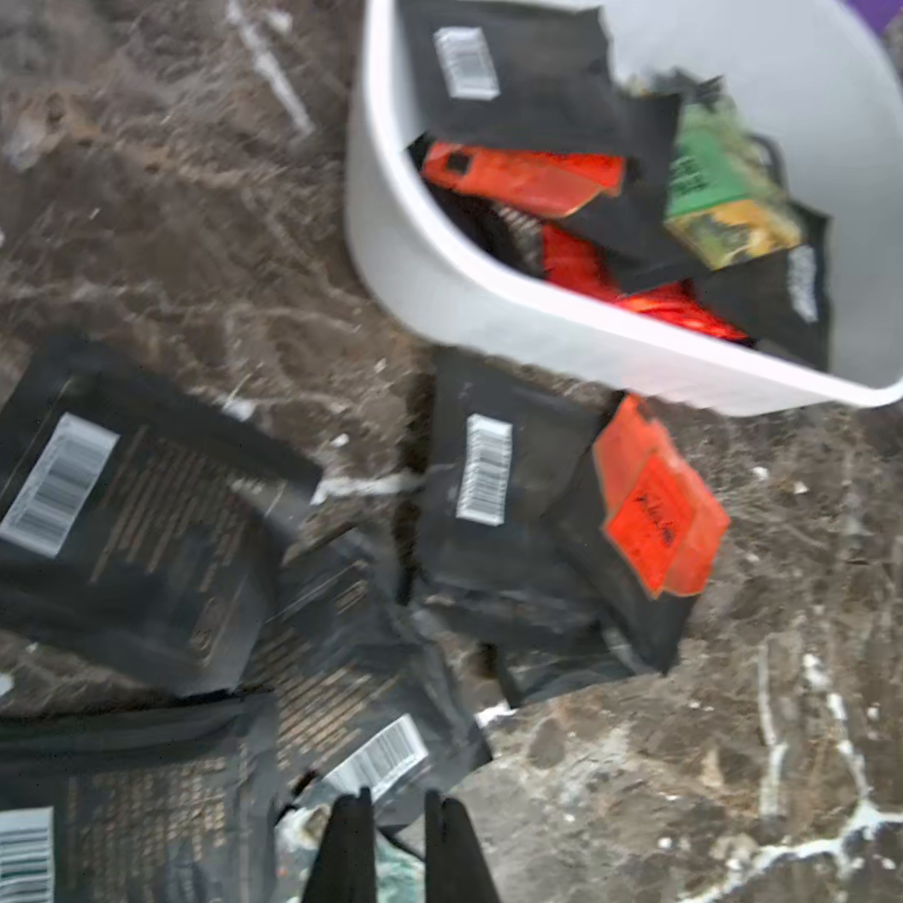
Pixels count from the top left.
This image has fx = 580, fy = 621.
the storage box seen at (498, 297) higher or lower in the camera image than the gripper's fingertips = higher
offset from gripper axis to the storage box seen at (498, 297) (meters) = 0.023 to the right, 0.063 up
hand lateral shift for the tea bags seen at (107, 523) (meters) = 0.087 to the left
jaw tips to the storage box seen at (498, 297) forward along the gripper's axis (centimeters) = 10.4
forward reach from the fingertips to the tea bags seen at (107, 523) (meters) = 0.081
